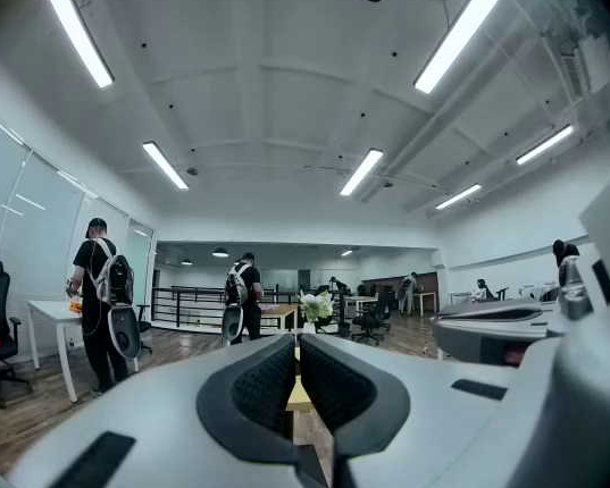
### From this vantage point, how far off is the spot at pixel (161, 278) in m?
4.29

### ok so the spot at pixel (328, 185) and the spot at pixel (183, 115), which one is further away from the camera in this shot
spot at pixel (328, 185)

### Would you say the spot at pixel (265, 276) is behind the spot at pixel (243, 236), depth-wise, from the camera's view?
yes

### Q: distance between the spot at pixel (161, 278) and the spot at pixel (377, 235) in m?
6.47

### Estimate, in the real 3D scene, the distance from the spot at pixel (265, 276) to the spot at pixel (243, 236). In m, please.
1.57

